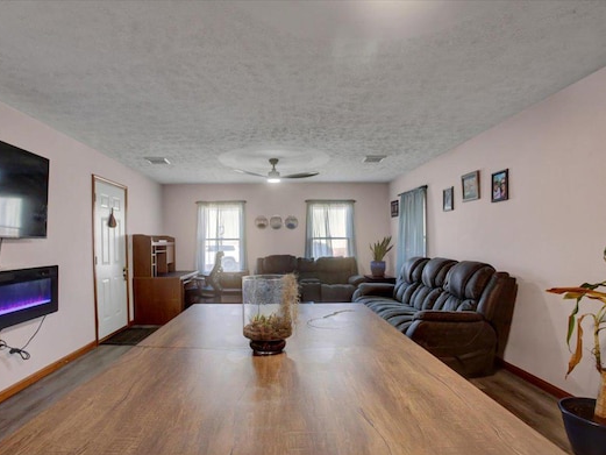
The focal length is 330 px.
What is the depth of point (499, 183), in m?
3.238
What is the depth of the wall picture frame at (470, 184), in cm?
371.6
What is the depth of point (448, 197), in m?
4.203
